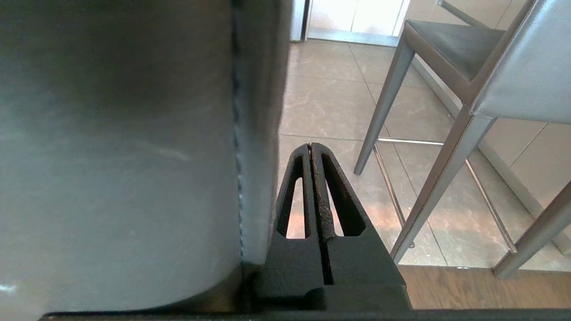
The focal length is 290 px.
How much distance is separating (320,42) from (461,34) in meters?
1.65

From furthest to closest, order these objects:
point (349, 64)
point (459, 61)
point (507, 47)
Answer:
point (349, 64), point (459, 61), point (507, 47)

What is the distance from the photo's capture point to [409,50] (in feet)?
2.71

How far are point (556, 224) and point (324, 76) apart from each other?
1.38 m

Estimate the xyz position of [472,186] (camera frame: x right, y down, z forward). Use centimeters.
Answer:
(76.7, 10.3, 119.7)

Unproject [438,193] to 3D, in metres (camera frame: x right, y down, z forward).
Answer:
(0.344, 0.073, 0.658)

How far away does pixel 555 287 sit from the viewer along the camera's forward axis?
0.89m

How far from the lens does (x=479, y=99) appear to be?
0.52m

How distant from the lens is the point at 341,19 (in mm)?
2163

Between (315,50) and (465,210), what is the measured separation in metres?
1.51

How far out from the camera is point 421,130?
1.47 m

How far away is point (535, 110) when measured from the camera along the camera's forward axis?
510 millimetres

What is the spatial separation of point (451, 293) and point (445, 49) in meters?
0.68

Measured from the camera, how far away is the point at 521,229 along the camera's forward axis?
1044mm

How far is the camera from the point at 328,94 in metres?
1.65

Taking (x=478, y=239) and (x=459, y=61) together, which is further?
(x=478, y=239)

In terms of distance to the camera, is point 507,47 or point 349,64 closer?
point 507,47

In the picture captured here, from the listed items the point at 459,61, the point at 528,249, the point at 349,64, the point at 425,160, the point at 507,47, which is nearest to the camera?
the point at 507,47

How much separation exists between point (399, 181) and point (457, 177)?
277 mm

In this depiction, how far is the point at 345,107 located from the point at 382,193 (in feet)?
2.02

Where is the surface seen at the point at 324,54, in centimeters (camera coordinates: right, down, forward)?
(26.0, -77.3, 207.8)

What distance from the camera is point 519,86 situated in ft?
1.58

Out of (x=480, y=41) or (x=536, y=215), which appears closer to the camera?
(x=480, y=41)
